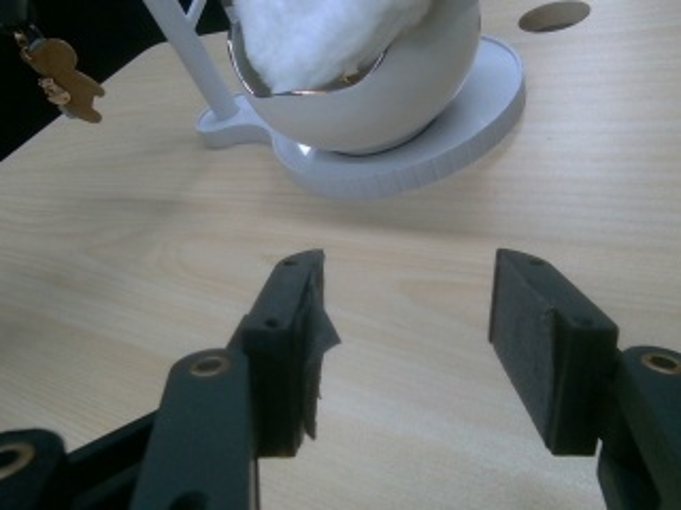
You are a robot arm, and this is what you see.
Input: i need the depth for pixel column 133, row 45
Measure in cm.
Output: about 76.2 centimetres
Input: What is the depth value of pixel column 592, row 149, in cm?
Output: about 22.3 centimetres
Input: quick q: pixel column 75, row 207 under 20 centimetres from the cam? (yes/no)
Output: no
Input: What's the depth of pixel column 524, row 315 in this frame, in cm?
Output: about 8.5 centimetres
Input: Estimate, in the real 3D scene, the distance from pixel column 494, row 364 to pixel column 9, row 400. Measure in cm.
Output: about 25.5 centimetres
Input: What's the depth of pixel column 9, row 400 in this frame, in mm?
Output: about 259 millimetres
